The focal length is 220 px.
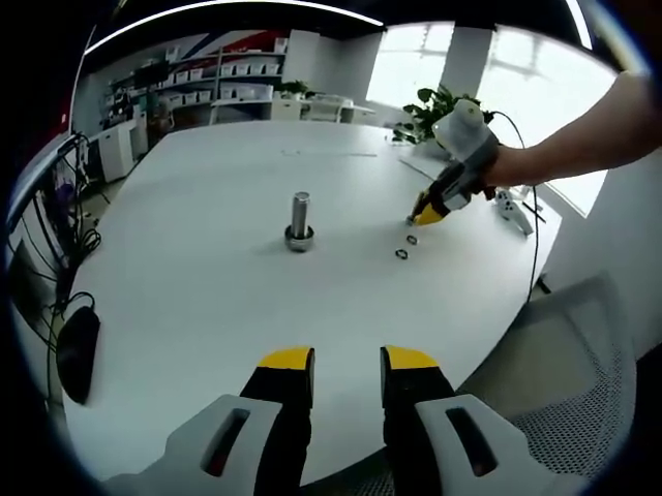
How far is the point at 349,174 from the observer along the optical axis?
1.580 feet

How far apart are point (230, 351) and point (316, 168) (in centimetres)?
42.1

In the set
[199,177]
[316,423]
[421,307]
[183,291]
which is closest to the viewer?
[316,423]

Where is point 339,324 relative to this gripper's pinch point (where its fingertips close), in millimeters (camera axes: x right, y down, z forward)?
(-1, 19, 76)

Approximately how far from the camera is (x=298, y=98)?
2.68 metres

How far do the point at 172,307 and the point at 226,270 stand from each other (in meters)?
0.08

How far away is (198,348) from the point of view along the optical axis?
148mm

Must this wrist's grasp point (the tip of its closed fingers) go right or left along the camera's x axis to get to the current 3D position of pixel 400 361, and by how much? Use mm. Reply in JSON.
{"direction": "right", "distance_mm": 29}

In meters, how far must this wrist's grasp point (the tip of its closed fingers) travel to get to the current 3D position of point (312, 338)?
0.07

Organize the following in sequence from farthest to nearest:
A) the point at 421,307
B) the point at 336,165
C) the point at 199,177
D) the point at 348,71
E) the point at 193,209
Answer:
1. the point at 348,71
2. the point at 336,165
3. the point at 199,177
4. the point at 193,209
5. the point at 421,307

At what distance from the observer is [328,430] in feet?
0.41

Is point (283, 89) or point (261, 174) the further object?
point (283, 89)

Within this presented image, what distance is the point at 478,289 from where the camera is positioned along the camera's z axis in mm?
273

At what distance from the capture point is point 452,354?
0.19 metres

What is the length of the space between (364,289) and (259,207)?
207mm

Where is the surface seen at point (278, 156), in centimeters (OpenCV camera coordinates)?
(-16.6, -24.1, 50.2)

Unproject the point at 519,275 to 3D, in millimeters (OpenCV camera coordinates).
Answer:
(343, 46, 325)

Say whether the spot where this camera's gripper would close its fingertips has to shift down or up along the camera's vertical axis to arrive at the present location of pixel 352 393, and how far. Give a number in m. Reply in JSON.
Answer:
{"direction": "down", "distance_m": 0.065}

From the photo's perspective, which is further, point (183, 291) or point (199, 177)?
point (199, 177)

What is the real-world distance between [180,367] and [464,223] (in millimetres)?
521

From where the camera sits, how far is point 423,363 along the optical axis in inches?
3.48

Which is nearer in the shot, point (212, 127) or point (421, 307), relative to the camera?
point (421, 307)

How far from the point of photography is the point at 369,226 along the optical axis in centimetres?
33.2

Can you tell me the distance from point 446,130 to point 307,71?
17.199ft

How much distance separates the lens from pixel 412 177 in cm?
56.8

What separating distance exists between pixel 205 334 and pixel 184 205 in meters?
0.25

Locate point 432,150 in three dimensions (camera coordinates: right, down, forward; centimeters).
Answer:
(39.8, -45.4, 85.1)
